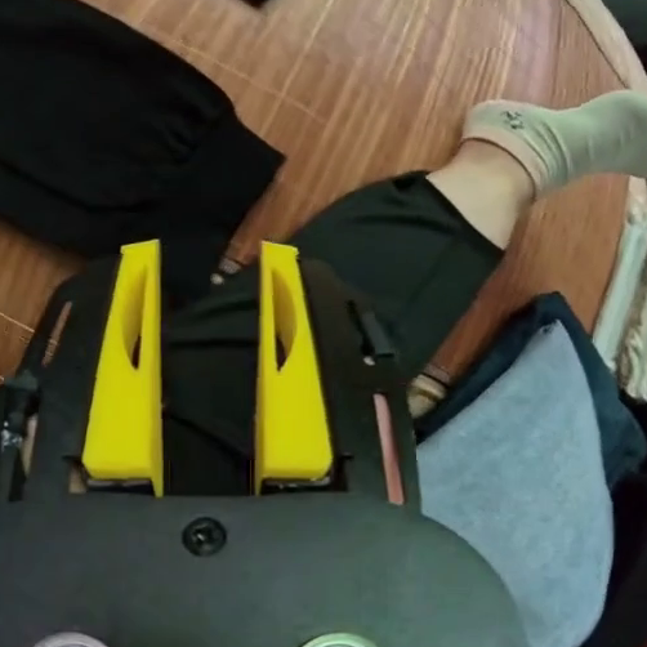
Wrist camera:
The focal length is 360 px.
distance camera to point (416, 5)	12.2 inches.
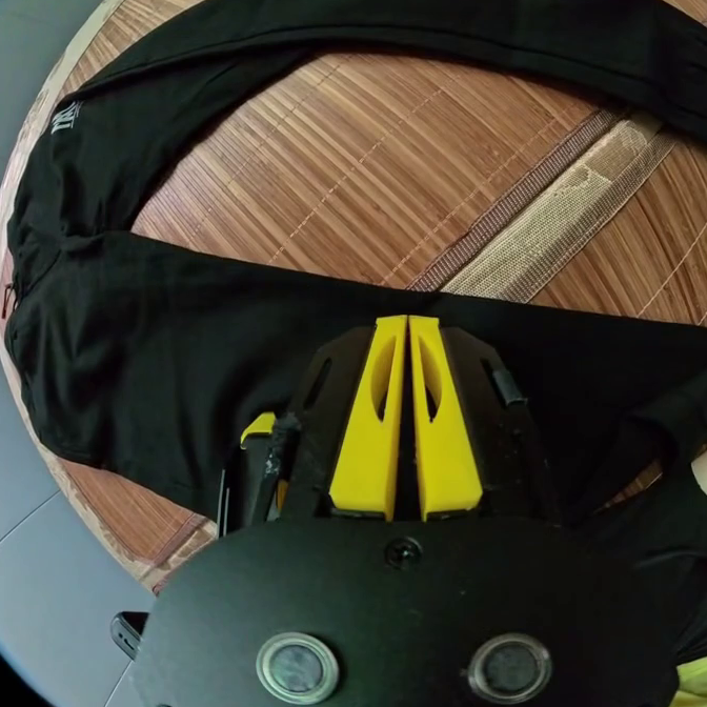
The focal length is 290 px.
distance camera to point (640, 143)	4.2 inches.
